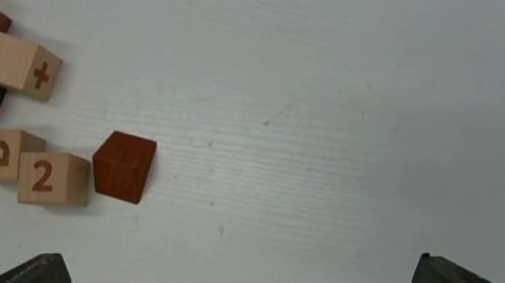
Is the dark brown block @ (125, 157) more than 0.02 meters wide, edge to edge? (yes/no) yes
